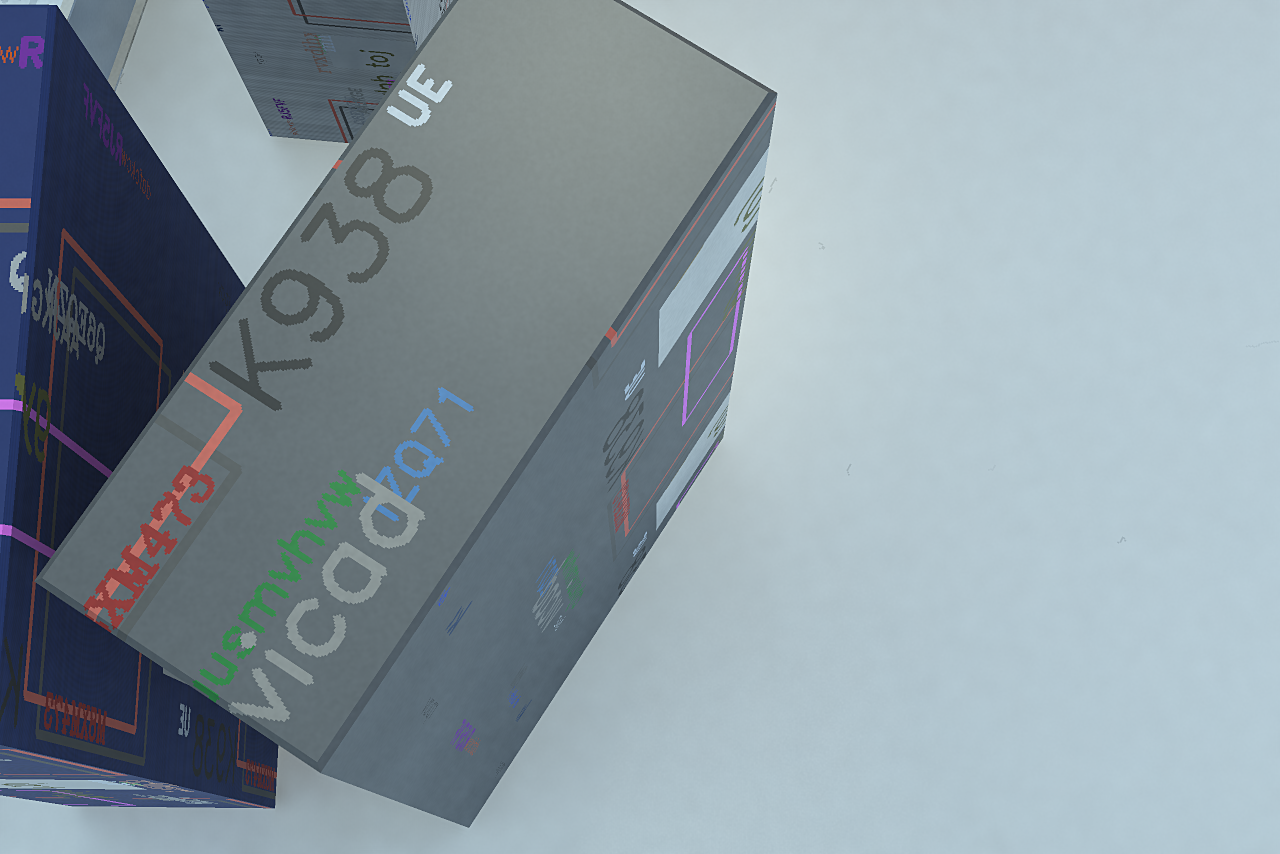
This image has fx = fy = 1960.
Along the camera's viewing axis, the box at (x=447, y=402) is 21.7 cm out.
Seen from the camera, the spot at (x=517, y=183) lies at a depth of 22.3 cm.
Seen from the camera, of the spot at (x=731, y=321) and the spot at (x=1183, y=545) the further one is the spot at (x=1183, y=545).
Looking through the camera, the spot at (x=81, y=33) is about 39.4 cm away.
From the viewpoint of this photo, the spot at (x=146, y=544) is 21.3 cm away.
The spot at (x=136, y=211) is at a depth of 27.5 cm.
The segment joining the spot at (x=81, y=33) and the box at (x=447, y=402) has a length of 21.4 cm.
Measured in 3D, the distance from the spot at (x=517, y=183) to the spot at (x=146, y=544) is 5.7 cm.
